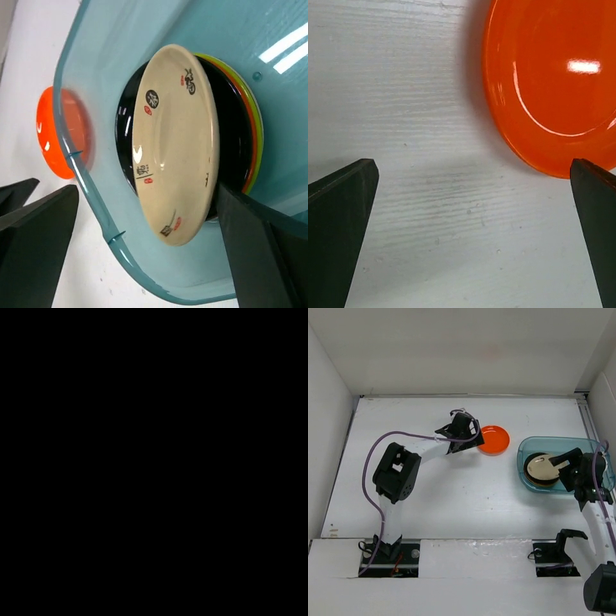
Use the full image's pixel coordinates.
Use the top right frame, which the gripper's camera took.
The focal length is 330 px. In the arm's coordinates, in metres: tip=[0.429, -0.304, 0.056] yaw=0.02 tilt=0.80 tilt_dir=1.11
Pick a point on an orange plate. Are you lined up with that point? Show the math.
Orange plate: at (583, 50)
Spot straight below the gripper: (445, 147)
Gap right in the picture ≈ 0.087 m
Gap up in the picture ≈ 0.053 m
Picture right, in the arm's axes = (cos(yaw), sin(yaw)) = (cos(0.02), sin(0.02)) = (1.000, 0.020)
Picture up, in the arm's axes = (-sin(yaw), cos(yaw)) = (-0.020, 1.000)
Move = gap right × picture right + gap up × picture up = 0.087 × (1.000, 0.020) + 0.053 × (-0.020, 1.000) = (0.086, 0.055) m
Target = tip + move = (0.429, -0.304) + (0.086, 0.055) = (0.515, -0.249) m
Distance to move = √(0.086² + 0.055²) = 0.102 m
Lined up (within 0.02 m)? 0.102 ≥ 0.02, so no
